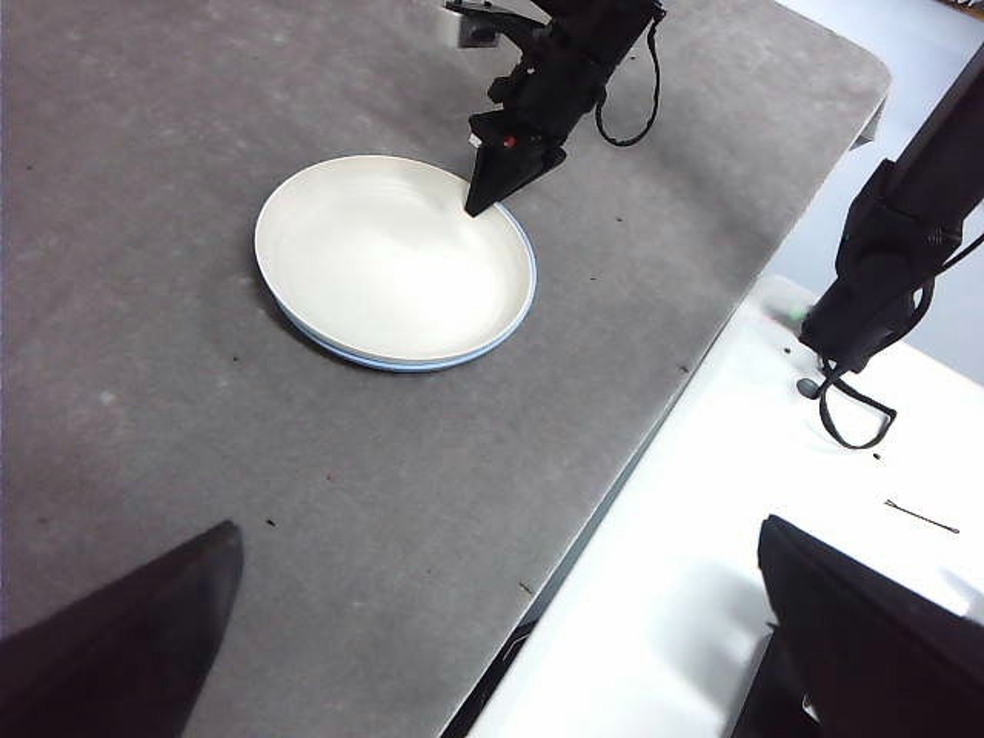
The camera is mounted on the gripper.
**Say the depth of the stacked white plate at 386,254. [mm] Roughly is fine. Answer in JSON.**
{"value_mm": 545}

**I need to center on the stacked white plate at 386,254. Shift left or right? Answer in JSON.**
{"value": "left"}

